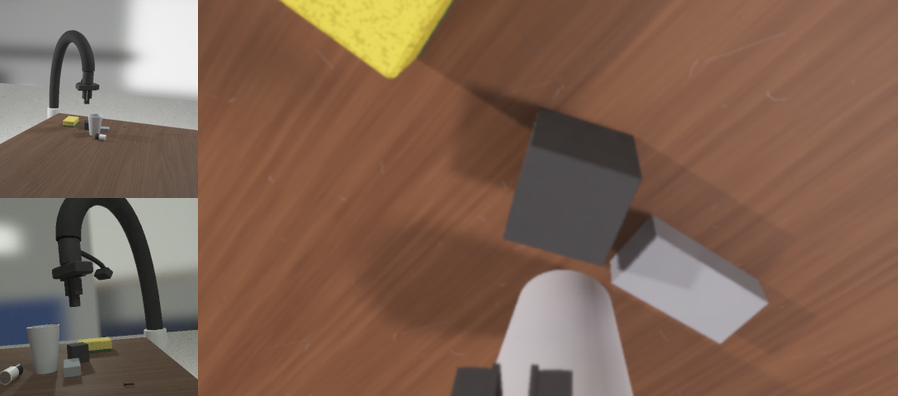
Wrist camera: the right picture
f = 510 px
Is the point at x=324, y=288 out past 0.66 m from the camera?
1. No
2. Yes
1

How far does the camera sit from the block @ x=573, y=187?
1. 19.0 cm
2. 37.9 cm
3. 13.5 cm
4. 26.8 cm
1

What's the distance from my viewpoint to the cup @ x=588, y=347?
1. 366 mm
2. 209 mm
2

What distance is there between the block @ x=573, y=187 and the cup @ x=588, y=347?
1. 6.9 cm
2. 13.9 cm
1

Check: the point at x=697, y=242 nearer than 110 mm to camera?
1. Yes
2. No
2

